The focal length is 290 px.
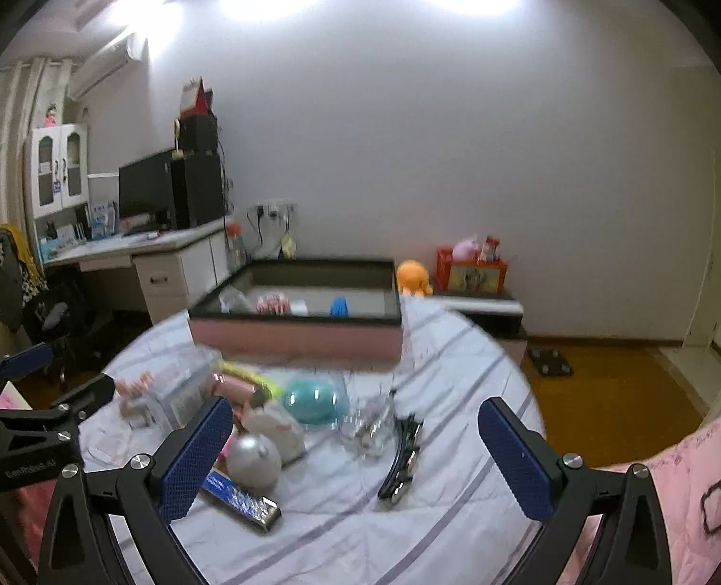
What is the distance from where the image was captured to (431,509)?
16.4 cm

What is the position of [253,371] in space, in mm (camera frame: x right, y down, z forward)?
(-126, 91, 321)

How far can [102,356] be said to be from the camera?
1396mm

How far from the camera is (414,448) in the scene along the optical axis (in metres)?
0.214

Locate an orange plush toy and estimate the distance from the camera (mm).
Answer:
(413, 278), 1259 mm

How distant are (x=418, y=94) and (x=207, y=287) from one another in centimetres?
140.4

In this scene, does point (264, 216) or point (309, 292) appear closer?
point (309, 292)

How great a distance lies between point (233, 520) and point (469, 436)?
209 mm

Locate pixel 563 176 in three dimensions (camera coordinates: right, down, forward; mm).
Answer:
(1131, -674, 1259)

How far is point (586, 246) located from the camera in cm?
138.0

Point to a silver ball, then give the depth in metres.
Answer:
(253,460), 0.168 metres

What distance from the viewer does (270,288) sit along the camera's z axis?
0.549m

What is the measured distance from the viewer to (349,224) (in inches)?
58.76

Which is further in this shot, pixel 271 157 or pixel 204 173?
pixel 271 157

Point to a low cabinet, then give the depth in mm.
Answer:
(482, 306), 1210 mm

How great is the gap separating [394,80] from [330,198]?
2.359 feet

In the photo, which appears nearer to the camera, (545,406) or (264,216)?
(545,406)

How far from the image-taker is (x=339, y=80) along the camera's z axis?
3.937ft

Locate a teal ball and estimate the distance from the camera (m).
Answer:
(311,399), 0.252 m

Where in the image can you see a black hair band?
(401, 458)

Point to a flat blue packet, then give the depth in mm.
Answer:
[243,502], 156 mm

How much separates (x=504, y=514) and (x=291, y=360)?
0.932ft

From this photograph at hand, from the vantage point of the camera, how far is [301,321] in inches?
13.10
